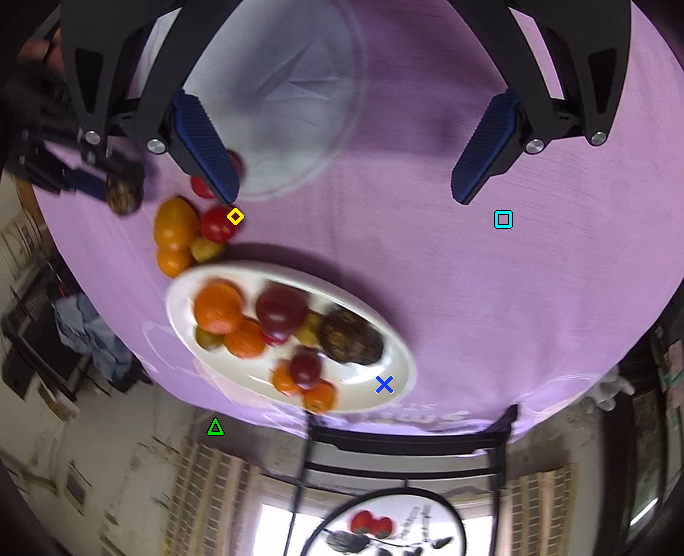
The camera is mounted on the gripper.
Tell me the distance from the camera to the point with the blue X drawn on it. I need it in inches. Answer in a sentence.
By my estimate, the point with the blue X drawn on it is 10.5 inches from the camera.
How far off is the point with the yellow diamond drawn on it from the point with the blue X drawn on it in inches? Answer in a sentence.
The 3D distance between the point with the blue X drawn on it and the point with the yellow diamond drawn on it comes to 8.8 inches.
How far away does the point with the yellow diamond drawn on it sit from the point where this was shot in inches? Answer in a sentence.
Measured from the camera, the point with the yellow diamond drawn on it is 6.5 inches away.
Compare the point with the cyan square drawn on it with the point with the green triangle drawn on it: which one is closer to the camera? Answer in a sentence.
Between the point with the cyan square drawn on it and the point with the green triangle drawn on it, the lens is nearest to the point with the cyan square drawn on it.
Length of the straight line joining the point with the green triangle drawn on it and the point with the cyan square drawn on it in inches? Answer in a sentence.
In the real scene, the point with the green triangle drawn on it and the point with the cyan square drawn on it are separated by 48.8 inches, point to point.
